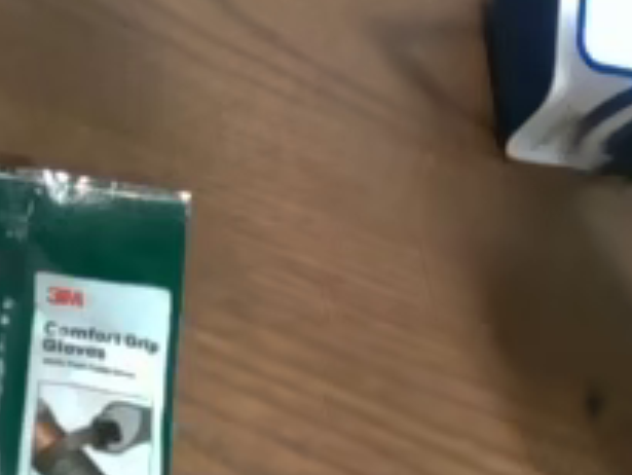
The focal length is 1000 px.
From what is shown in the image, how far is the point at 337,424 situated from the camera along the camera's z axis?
46.5 centimetres

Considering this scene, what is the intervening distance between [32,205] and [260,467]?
151 mm

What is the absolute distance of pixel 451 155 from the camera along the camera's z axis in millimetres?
544

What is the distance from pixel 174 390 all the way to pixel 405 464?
11.4 centimetres

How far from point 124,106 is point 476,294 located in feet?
0.650

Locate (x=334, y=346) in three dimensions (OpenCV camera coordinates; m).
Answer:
(0.006, 0.050, 0.477)

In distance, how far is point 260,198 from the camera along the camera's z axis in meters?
0.484

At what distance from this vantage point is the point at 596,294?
0.557 meters

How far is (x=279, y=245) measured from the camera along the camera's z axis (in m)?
0.480

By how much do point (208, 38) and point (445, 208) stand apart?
0.149 metres

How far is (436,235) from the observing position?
0.523 meters

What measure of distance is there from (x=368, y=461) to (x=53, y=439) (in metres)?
0.145

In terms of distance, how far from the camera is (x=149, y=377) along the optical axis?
1.409 feet

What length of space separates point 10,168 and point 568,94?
0.271m

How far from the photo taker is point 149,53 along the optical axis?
482mm

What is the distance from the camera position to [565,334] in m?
0.539

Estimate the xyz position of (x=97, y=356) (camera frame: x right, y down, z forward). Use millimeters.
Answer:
(-94, 51, 421)

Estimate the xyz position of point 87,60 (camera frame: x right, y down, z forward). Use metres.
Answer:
(-0.109, -0.085, 0.466)
